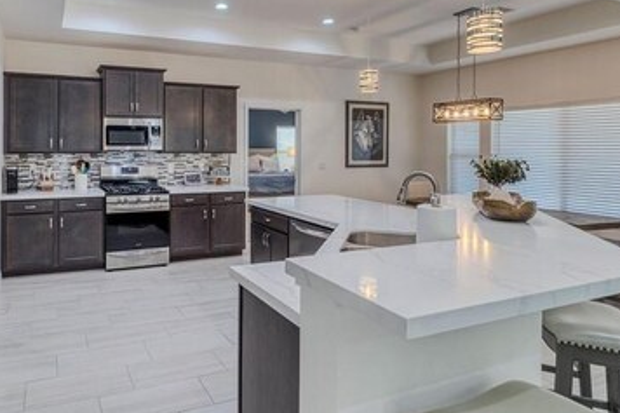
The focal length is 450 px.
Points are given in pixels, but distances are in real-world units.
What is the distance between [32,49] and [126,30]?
1278 millimetres

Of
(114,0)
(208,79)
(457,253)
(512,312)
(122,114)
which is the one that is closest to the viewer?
(512,312)

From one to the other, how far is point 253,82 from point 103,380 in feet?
15.3

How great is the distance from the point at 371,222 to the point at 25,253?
3.66 meters

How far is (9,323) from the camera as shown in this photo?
3373 mm

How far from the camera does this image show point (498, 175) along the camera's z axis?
3091 mm

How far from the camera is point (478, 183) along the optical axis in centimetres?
749

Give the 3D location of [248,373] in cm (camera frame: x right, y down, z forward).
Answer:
(-28, 68, 193)

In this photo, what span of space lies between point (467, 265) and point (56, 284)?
426 centimetres

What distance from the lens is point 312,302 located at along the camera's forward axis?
1356 millimetres

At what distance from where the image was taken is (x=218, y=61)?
602cm

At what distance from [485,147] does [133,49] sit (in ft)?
17.6

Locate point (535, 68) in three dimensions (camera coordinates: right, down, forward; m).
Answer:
(2.90, -1.89, 6.58)

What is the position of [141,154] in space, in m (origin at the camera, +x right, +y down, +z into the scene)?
(-2.25, -0.69, 5.60)

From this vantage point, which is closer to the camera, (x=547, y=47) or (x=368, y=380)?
(x=368, y=380)

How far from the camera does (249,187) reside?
21.8 ft

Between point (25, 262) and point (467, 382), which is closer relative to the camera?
point (467, 382)

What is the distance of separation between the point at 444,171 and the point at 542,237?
611 cm

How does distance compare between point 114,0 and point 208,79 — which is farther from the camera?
point 208,79

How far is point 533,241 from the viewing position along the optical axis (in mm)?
1989

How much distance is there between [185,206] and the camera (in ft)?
17.8

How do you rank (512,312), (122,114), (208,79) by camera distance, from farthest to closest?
(208,79) → (122,114) → (512,312)

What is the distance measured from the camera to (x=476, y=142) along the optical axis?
7566 millimetres
